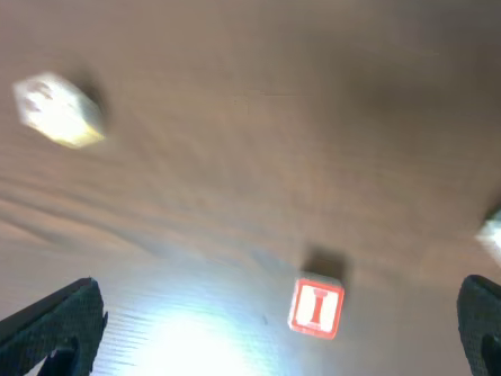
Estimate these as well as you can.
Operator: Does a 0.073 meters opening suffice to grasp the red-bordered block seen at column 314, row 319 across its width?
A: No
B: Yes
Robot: B: Yes
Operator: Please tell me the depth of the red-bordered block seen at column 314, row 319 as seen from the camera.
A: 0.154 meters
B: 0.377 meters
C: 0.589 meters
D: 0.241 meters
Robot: D: 0.241 meters
